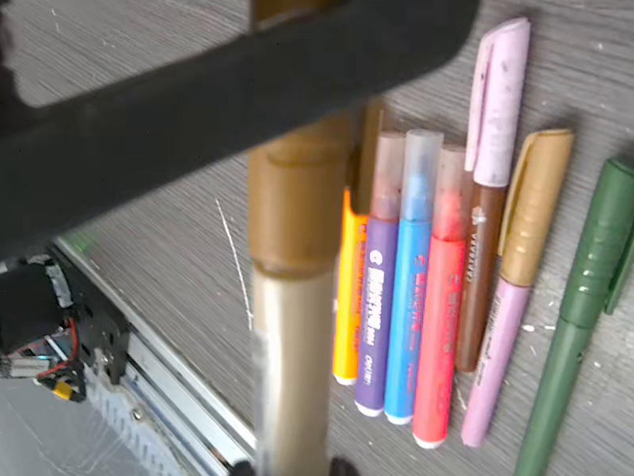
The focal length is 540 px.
For this image, determine the depth of the surface at (224, 300). (in millimetres) Digits only.
351
From this vantage point, how far off is the slim tan pen barrel at (294, 360)? (in millimetres) Digits only.
77
So how far is the surface at (166, 419) from the slim tan pen barrel at (294, 360)? (in millimetres) Digits only.
387
distance from camera to the surface at (614, 14)? (in millimetres) Digits only.
177
how far the surface at (449, 163) from the surface at (614, 14)
(in millimetres) Digits only.
74
Say which is more distant from the camera: the surface at (229, 345) or the surface at (449, 163).
surface at (229, 345)
